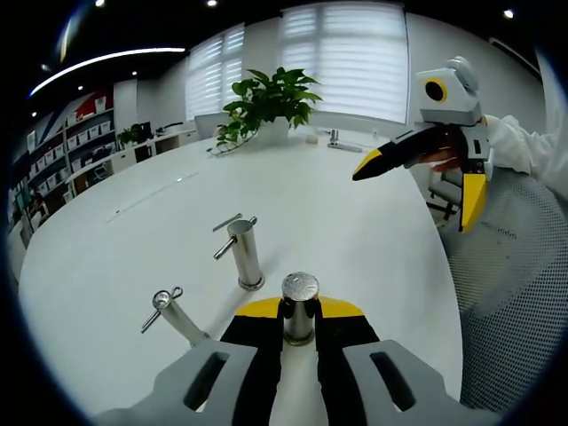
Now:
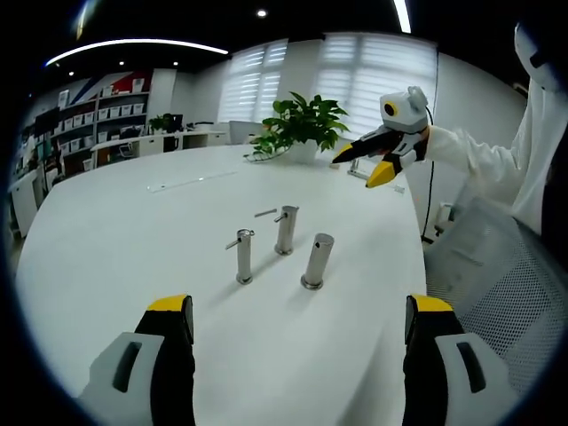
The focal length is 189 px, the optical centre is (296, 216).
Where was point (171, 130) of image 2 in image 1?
[142, 140]
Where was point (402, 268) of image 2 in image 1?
[422, 268]
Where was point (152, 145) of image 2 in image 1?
[124, 160]
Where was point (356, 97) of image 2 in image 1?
[325, 67]
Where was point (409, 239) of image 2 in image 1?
[419, 219]
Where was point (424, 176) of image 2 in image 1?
hidden
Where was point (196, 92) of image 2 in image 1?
[160, 97]
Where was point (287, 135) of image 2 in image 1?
[253, 117]
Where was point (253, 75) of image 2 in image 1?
[214, 66]
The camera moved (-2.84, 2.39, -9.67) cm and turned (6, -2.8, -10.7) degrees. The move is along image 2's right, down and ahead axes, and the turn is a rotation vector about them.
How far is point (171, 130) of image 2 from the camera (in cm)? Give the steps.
Match in image 1: (142, 140)
Lens distortion: too large to triangulate
Estimated depth ≈ 261.1 cm
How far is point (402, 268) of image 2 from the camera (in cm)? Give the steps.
Match in image 1: (422, 268)
Lens distortion: too large to triangulate
Estimated depth ≈ 26.2 cm
